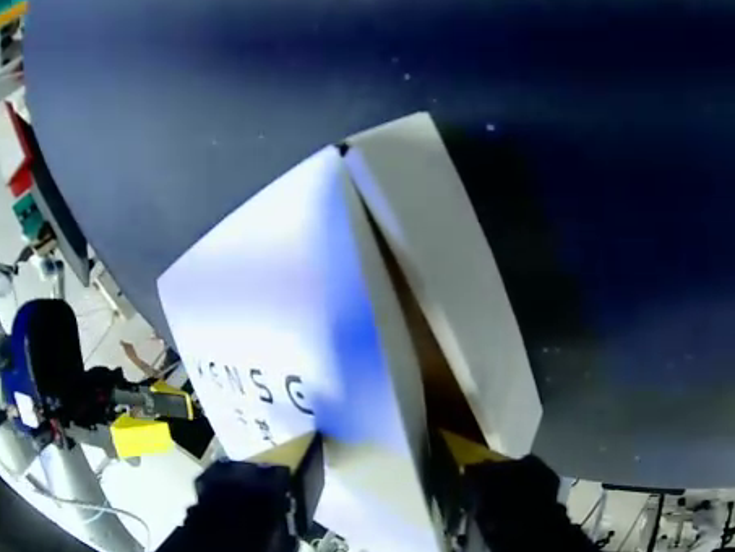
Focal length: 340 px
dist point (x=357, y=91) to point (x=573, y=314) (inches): 4
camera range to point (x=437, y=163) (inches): 4
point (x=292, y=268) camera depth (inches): 4
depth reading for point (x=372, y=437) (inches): 4
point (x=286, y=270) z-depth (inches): 4
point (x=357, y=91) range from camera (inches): 4
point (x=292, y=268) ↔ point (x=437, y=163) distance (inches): 2
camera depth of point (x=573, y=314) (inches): 4
